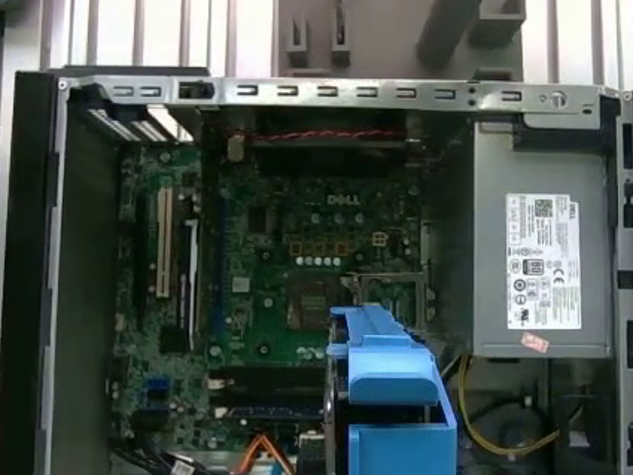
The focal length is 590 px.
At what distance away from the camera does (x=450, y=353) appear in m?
0.477

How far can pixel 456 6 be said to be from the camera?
39.9 cm

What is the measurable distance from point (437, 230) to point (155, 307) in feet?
0.757

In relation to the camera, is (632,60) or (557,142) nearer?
(557,142)

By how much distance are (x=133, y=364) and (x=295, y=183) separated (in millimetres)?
193

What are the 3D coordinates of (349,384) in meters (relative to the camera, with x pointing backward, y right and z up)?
(-0.116, 0.007, -0.029)

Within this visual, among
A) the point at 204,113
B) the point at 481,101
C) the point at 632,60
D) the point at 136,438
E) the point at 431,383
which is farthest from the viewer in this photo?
the point at 632,60

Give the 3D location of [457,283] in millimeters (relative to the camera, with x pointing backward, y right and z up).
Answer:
(-375, 91, -30)

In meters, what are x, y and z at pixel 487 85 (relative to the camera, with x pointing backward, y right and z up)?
(-0.329, 0.096, 0.085)

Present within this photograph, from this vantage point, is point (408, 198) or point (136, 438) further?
point (408, 198)

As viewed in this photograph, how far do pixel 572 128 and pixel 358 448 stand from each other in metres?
0.278

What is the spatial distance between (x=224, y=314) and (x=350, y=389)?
372 millimetres

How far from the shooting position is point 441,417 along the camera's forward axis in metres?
0.115

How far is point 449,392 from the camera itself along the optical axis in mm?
476

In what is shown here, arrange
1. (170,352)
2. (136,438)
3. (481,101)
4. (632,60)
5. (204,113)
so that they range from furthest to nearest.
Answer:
(632,60) → (170,352) → (136,438) → (204,113) → (481,101)

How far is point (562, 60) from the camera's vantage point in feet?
1.663

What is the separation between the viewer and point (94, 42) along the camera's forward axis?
0.516m

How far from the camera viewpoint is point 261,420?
1.500 ft

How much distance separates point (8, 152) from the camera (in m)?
0.510

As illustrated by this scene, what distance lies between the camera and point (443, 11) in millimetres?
413

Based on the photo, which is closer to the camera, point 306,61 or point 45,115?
point 45,115

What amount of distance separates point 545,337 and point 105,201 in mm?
328

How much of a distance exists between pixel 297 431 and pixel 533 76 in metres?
0.358
